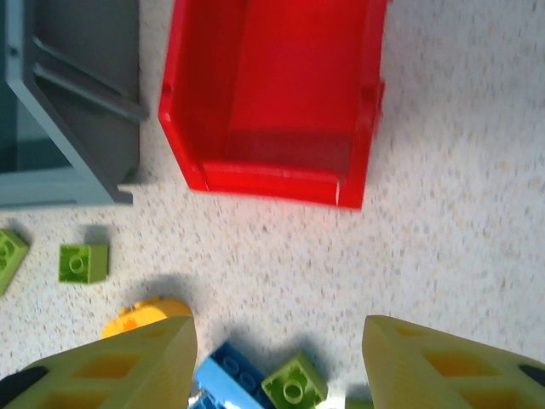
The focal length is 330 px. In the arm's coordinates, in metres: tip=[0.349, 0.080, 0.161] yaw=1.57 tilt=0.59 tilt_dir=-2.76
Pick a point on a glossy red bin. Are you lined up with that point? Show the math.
Glossy red bin: pixel (272, 85)
Going straight down, the gripper lands at: (329, 272)
Offset right in the picture ≈ -0.038 m
Offset up in the picture ≈ 0.141 m
Picture right, in the arm's axes = (cos(yaw), sin(yaw)) = (cos(1.57), sin(1.57)) = (0.001, 1.000)
Picture up, in the arm's axes = (-sin(yaw), cos(yaw)) = (-1.000, 0.001)
Move = offset right × picture right + offset up × picture up = -0.038 × (0.001, 1.000) + 0.141 × (-1.000, 0.001) = (-0.141, -0.038) m
New position = tip + move = (0.349, 0.080) + (-0.141, -0.038) = (0.208, 0.042) m
Distance to move = √((-0.141)² + (-0.038)²) = 0.146 m
Lined up (within 0.02 m)? 0.146 ≥ 0.02, so no
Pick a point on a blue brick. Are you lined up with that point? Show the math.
Blue brick: pixel (229, 375)
Going straight down, the gripper lands at: (329, 272)
Offset right in the picture ≈ -0.066 m
Offset up in the picture ≈ -0.067 m
Picture right, in the arm's axes = (cos(yaw), sin(yaw)) = (cos(1.57), sin(1.57)) = (0.001, 1.000)
Picture up, in the arm's axes = (-sin(yaw), cos(yaw)) = (-1.000, 0.001)
Move = offset right × picture right + offset up × picture up = -0.066 × (0.001, 1.000) + (-0.067) × (-1.000, 0.001) = (0.067, -0.066) m
New position = tip + move = (0.349, 0.080) + (0.067, -0.066) = (0.416, 0.014) m
Distance to move = √(0.067² + (-0.066)²) = 0.094 m
Lined up (within 0.02 m)? 0.094 ≥ 0.02, so no
